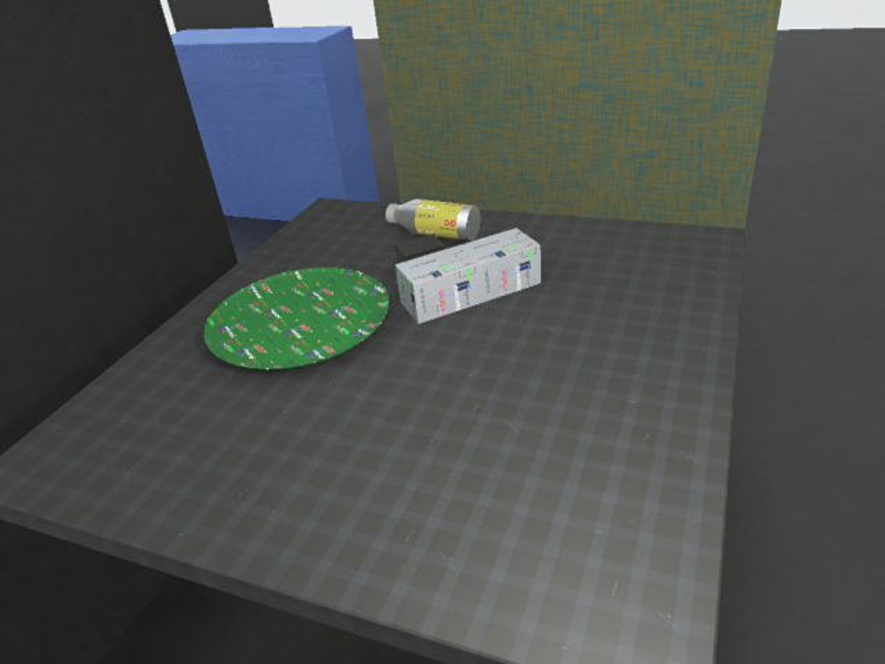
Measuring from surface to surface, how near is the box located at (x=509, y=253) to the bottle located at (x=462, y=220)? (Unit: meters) 0.091
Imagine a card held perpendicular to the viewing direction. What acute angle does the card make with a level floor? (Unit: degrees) 56
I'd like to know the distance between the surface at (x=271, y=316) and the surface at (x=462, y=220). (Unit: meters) 0.306
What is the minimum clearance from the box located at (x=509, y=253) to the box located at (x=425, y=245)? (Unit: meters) 0.077
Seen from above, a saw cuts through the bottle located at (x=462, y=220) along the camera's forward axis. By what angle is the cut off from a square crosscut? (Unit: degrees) 26
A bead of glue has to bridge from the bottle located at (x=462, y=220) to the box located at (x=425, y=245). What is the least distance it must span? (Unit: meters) 0.013
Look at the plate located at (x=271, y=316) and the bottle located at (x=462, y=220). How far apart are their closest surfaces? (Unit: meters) 0.139
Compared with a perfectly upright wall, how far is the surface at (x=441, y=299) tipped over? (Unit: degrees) 0
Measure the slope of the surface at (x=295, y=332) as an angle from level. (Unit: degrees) 0
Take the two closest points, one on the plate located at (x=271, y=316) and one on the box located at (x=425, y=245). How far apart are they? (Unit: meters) 0.063
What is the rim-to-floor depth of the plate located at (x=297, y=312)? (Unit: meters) 0.015
